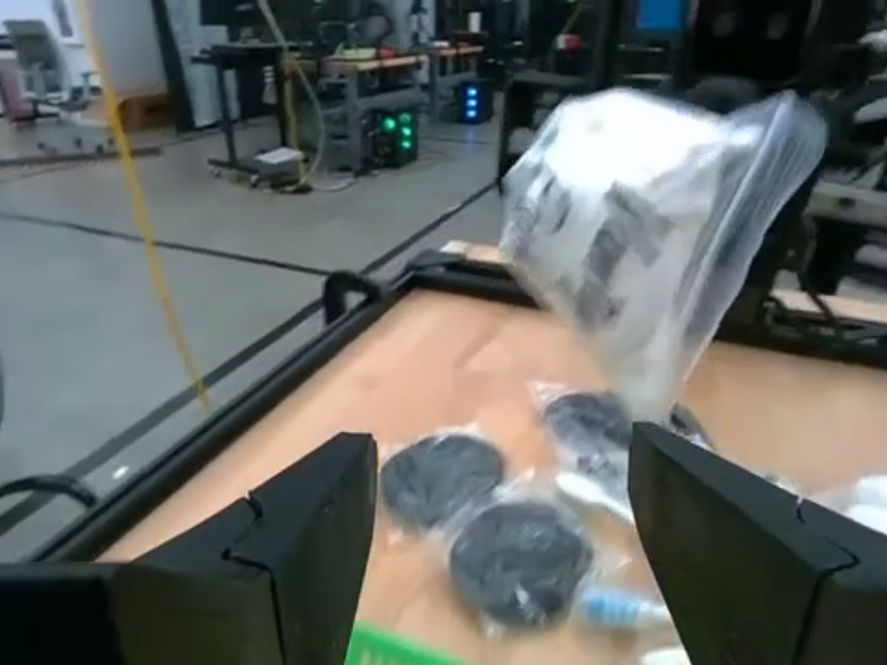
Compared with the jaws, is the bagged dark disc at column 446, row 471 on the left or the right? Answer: For the bagged dark disc at column 446, row 471, it's left.
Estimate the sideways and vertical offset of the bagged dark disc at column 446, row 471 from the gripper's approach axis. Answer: Go 10 mm left and 176 mm down.
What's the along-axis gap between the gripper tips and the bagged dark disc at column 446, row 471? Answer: Looks like 267 mm.
